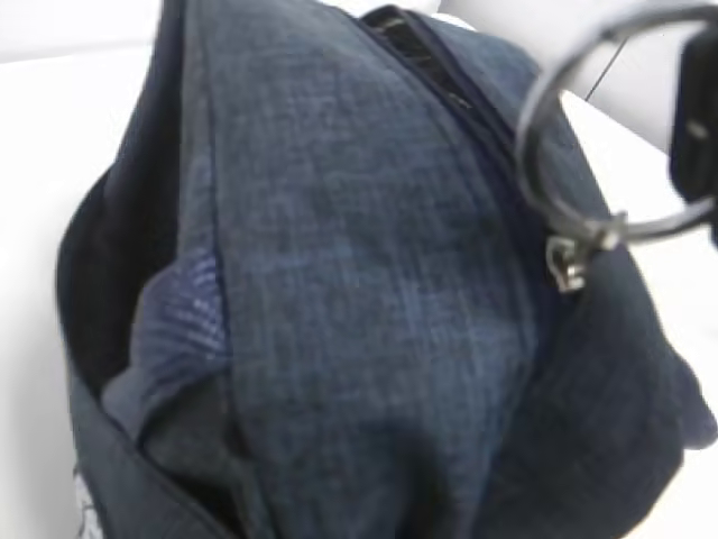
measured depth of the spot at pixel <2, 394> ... 220 mm
